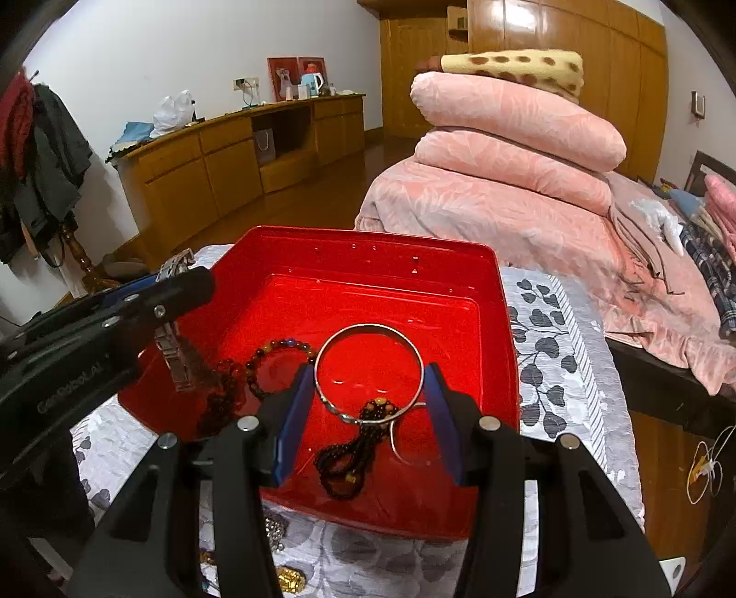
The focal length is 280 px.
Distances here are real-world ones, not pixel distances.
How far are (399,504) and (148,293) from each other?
0.180m

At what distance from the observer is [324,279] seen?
1.014 ft

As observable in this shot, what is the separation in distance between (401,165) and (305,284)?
2.069 feet

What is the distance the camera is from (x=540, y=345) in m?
0.232

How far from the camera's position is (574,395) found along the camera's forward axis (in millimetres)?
189

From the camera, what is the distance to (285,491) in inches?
6.01

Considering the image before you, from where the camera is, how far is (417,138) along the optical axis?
325.7 centimetres

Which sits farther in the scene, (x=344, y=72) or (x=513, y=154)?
(x=344, y=72)

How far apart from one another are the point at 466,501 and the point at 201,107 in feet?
7.434

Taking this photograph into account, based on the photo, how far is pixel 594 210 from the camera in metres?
0.587

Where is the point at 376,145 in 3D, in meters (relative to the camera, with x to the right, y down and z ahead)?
(0.075, -1.757, 2.838)

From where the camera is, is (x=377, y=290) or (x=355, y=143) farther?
(x=355, y=143)

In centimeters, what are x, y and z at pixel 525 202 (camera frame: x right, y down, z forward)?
(40.4, -25.8, 62.0)

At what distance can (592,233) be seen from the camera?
1.740 feet

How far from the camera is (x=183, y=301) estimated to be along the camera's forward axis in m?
0.105

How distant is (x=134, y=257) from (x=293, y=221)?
1.079m

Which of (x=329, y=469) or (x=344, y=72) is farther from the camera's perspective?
(x=344, y=72)

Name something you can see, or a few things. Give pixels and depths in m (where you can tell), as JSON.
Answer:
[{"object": "thin silver bangle", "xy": [368, 368]}, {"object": "red tray", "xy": [368, 244], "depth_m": 0.267}]
